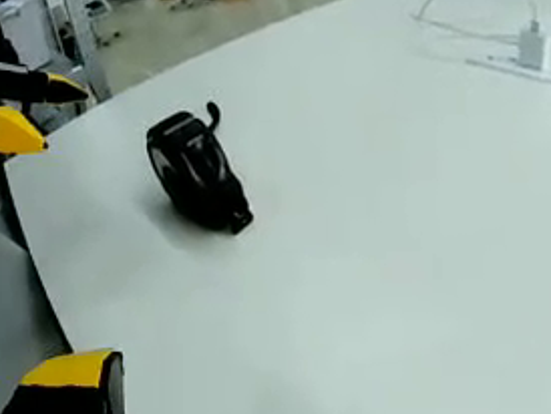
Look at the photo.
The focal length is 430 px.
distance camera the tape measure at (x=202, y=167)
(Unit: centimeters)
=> 33.3
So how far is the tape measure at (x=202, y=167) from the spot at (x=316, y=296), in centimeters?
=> 13.3
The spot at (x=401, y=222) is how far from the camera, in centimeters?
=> 32.1
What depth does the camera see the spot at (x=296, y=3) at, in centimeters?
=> 330.1
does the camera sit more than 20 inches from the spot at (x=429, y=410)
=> No.
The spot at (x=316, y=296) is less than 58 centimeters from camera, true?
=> Yes.
